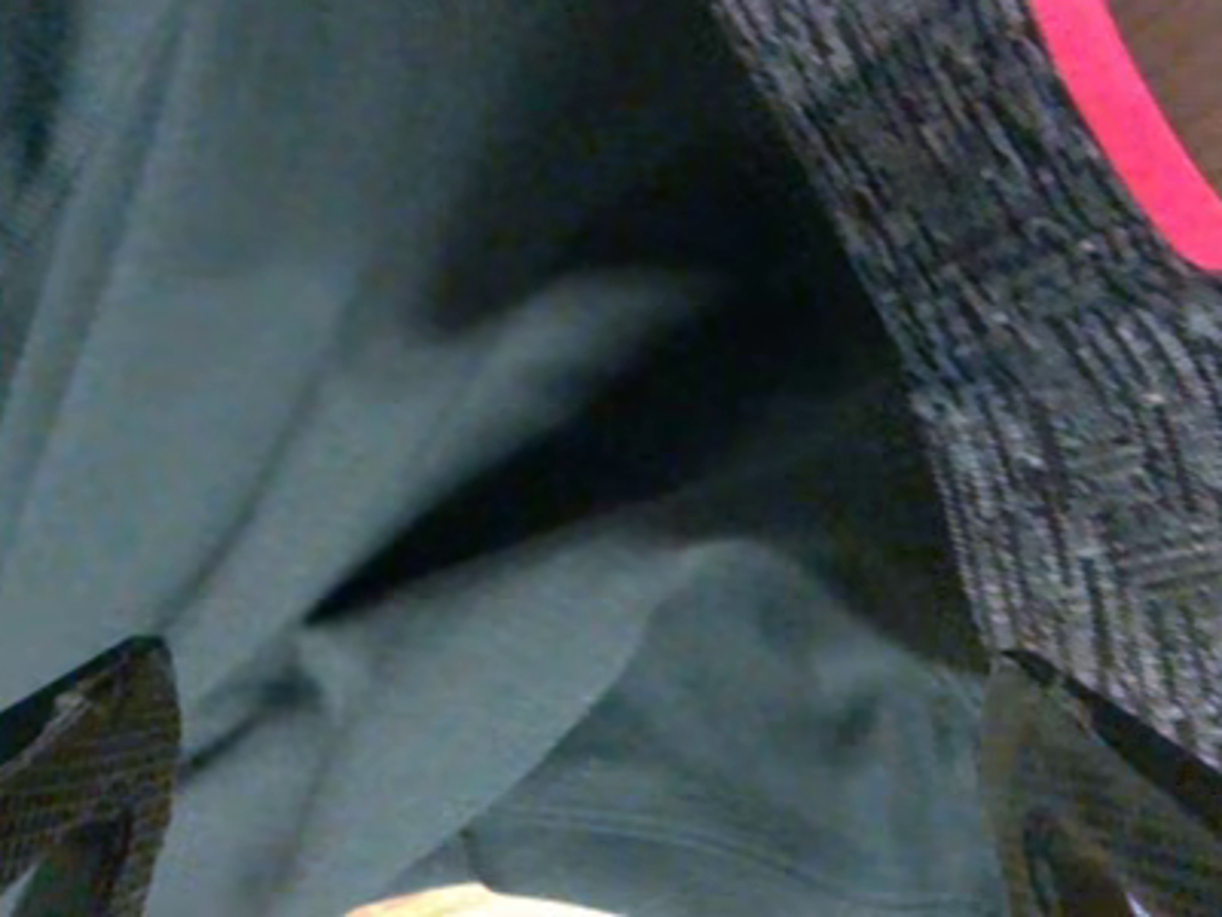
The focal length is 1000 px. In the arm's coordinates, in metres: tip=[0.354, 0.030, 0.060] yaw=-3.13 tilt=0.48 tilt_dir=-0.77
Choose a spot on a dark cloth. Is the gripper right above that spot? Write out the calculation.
Dark cloth: pixel (212, 203)
Going straight down, the gripper lands at: (721, 550)
Gap right in the picture ≈ -0.101 m
Gap up in the picture ≈ 0.055 m
Picture right, in the arm's axes = (cos(yaw), sin(yaw)) = (cos(-3.13), sin(-3.13)) = (-1.000, -0.012)
Picture up, in the arm's axes = (-sin(yaw), cos(yaw)) = (0.012, -1.000)
Move = gap right × picture right + gap up × picture up = -0.101 × (-1.000, -0.012) + 0.055 × (0.012, -1.000) = (0.102, -0.054) m
New position = tip + move = (0.354, 0.030) + (0.102, -0.054) = (0.456, -0.024) m
Length of the move = √(0.102² + (-0.054)²) = 0.115 m
Lined up (within 0.02 m)? 0.115 ≥ 0.02, so no
